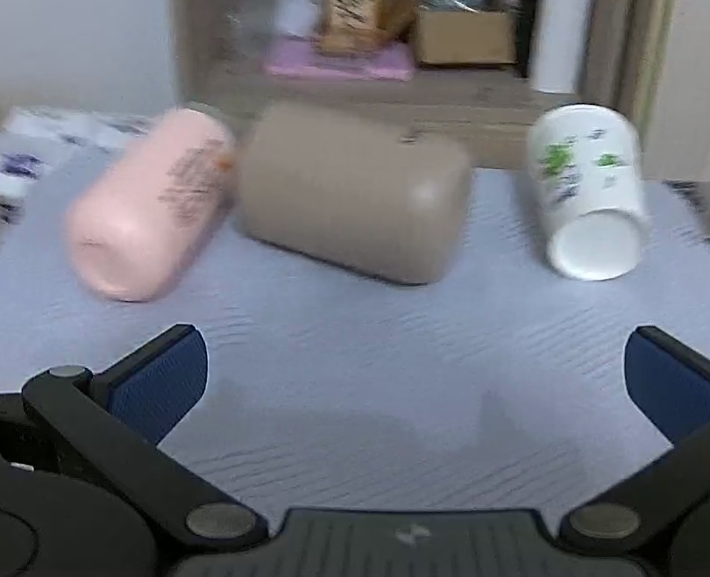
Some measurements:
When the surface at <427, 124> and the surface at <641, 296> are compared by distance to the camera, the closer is the surface at <641, 296>.
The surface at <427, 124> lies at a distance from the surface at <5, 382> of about 523 millimetres.
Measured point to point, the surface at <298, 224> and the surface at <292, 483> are 132 millimetres apart.
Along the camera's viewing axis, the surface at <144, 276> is 298 millimetres out.
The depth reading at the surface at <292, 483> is 243 millimetres.
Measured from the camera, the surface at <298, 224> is 320 millimetres away.
